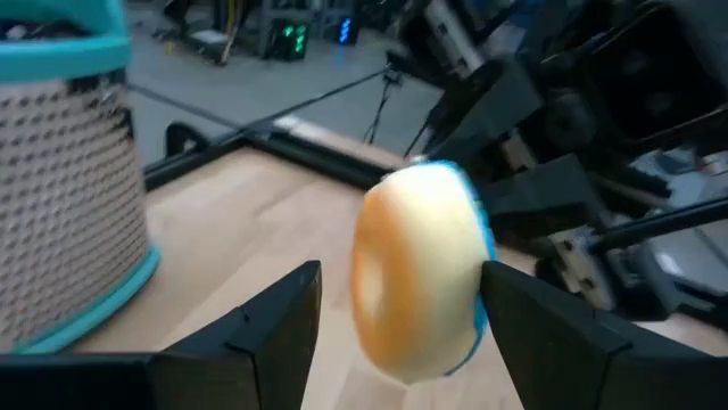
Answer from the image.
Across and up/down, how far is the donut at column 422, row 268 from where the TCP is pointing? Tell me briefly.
Move 6 mm right and 4 mm up.

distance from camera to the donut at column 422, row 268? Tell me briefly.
Looks like 105 mm.

